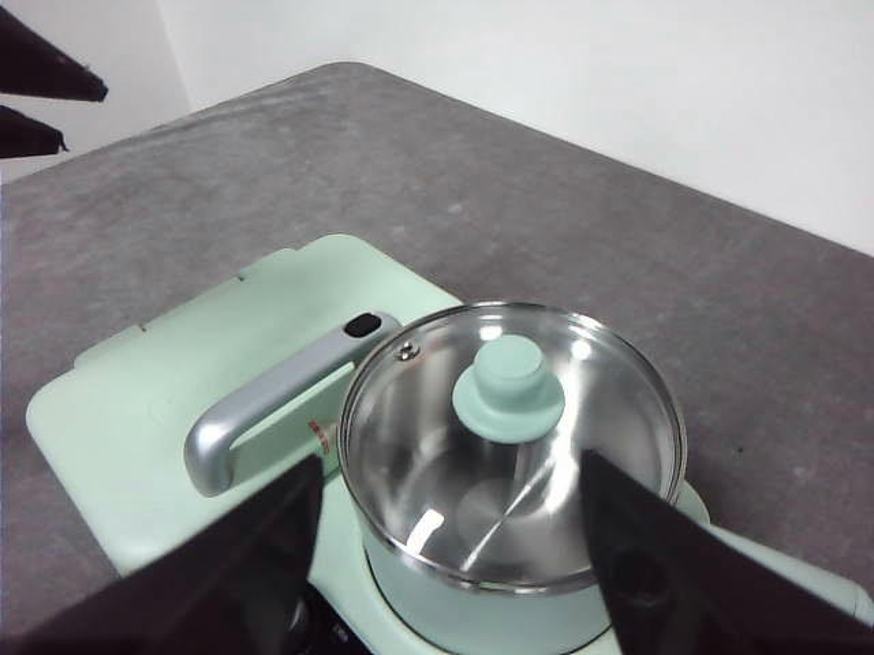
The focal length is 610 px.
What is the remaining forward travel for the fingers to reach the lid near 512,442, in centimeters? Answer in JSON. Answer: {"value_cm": 11.7}
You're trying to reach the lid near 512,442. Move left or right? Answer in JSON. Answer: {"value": "right"}
